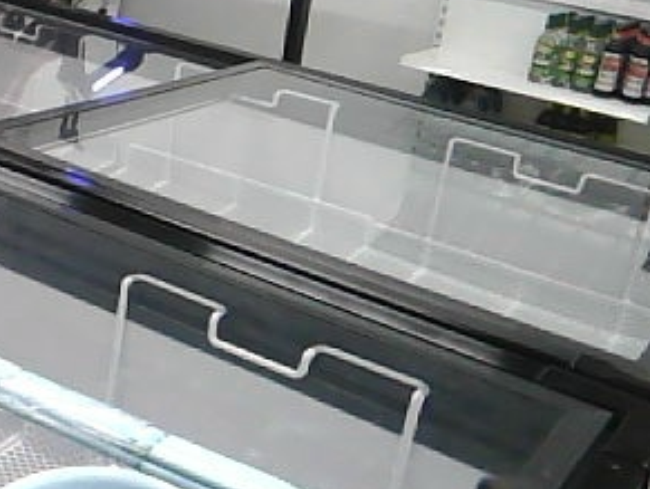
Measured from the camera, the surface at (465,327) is 41.8 in away.
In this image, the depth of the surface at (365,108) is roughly 72.3 in.
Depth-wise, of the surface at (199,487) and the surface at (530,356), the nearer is the surface at (199,487).
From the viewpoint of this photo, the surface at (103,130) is 60.3 in away.
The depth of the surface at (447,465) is 36.3 in.
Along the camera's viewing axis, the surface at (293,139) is 65.6 in out.
